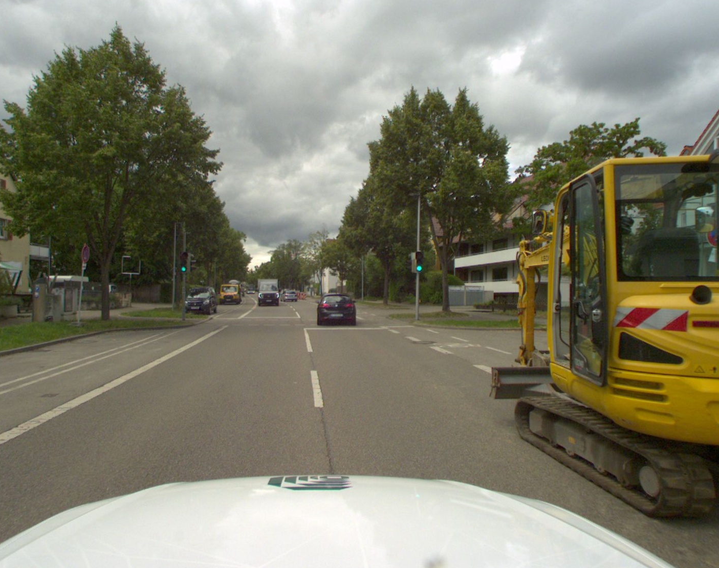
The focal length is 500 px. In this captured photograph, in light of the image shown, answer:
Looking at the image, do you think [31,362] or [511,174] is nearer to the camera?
[31,362]

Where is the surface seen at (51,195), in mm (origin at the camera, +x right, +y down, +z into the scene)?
(-10384, -2928, 15600)

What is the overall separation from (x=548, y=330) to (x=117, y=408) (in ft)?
17.2

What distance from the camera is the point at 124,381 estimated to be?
26.7 feet

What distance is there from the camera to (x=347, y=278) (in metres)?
70.6

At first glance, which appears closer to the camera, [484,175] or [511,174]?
[484,175]

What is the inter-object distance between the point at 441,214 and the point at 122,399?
875 inches

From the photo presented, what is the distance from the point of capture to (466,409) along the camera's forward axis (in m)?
6.60

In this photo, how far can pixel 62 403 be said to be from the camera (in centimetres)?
638

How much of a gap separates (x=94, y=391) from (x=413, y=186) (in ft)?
75.2

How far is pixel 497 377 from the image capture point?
6.01m

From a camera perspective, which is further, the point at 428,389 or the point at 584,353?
the point at 428,389

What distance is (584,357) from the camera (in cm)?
405

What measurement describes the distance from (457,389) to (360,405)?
1987 millimetres

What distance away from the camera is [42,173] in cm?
1494

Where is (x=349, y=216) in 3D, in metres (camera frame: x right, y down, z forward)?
(-1.12, -5.70, 42.88)

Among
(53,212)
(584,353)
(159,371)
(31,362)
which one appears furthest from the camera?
(53,212)

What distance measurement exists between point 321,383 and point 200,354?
15.6ft

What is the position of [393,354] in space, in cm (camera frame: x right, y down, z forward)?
(73, 166, 1197)

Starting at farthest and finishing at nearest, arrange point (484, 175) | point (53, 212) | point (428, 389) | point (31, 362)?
1. point (484, 175)
2. point (53, 212)
3. point (31, 362)
4. point (428, 389)

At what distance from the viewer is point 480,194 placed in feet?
89.8

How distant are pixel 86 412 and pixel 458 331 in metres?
14.7

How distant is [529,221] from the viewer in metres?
4.96
